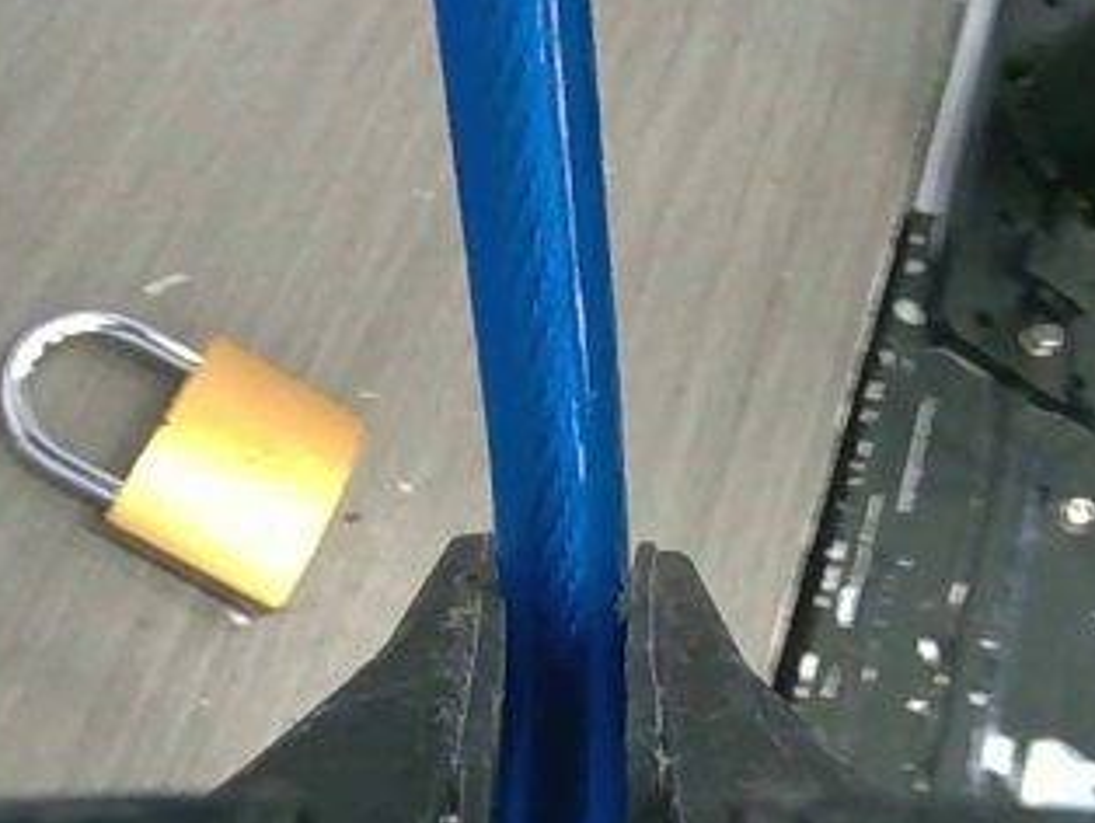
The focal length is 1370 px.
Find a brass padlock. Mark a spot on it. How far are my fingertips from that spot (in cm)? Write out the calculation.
Where the fingertips would meet: at (555, 574), depth: about 14.9 cm
Brass padlock: at (245, 465), depth: about 28.3 cm
Ahead = object depth - fingertip depth = 28.3 - 14.9 = 13.4 cm
Right of the fingertips: about -6.6 cm
Down from the fingertips: about -0.7 cm
Straight-line distance = sqrt(ahead^2 + right^2 + down^2) = sqrt(13.4^2 + (-6.6)^2 + (-0.7)^2) = 15.0 cm
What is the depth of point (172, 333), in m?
0.303
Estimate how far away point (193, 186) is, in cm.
31.6
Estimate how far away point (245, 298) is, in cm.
31.3
